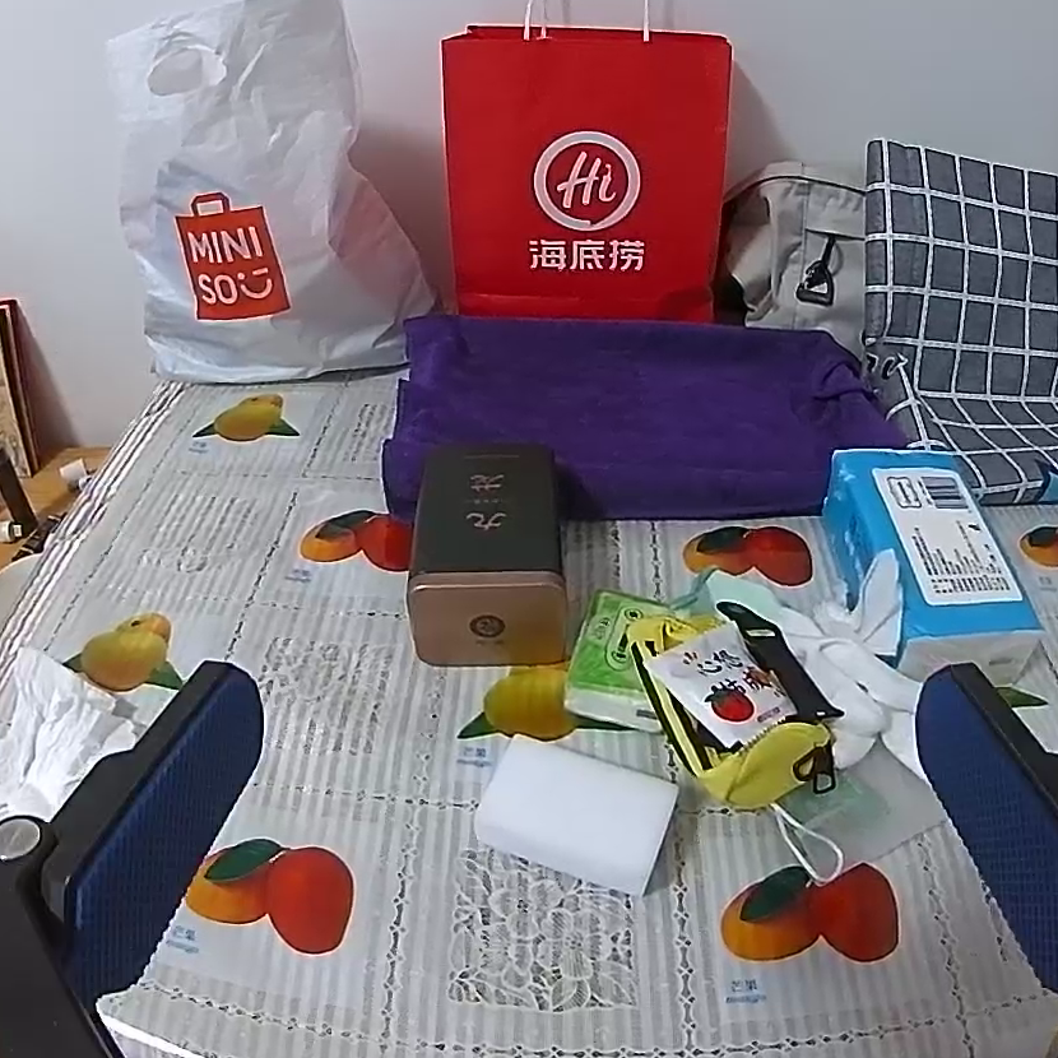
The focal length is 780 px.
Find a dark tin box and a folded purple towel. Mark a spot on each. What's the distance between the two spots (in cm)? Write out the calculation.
Dark tin box: at (487, 556), depth ~ 39.1 cm
Folded purple towel: at (631, 407), depth ~ 60.9 cm
Gap in the image plane ~ 12.0 cm
Depth gap = 60.9 - 39.1 = 21.8 cm
Straight-line distance = sqrt(gap in the image plane**2 + depth gap**2) = sqrt(12.0**2 + 21.8**2) = 24.9 cm
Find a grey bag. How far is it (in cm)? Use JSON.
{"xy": [797, 254], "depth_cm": 66.0}
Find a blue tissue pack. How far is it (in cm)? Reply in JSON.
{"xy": [937, 562], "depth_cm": 40.1}
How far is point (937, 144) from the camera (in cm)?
71.1
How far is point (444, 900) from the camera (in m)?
0.297
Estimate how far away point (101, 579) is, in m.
0.433
